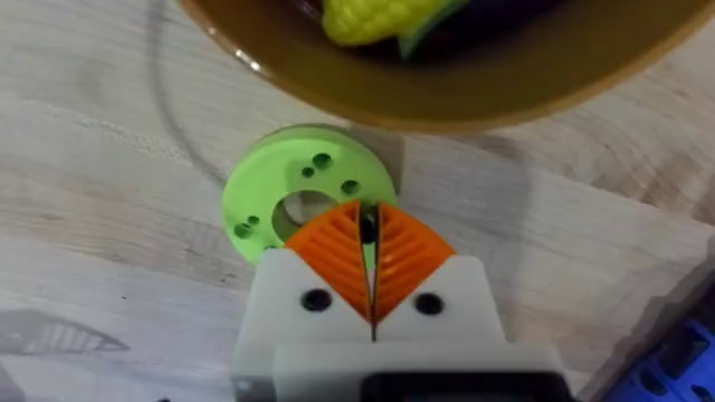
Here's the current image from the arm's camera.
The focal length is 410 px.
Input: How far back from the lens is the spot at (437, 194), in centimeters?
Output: 22.1 cm
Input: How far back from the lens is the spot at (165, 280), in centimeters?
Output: 25.1 cm
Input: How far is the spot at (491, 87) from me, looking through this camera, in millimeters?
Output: 109 mm
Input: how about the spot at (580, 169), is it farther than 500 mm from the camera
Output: No
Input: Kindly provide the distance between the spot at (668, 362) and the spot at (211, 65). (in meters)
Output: 0.317 m
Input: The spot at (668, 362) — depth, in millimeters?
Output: 257 mm
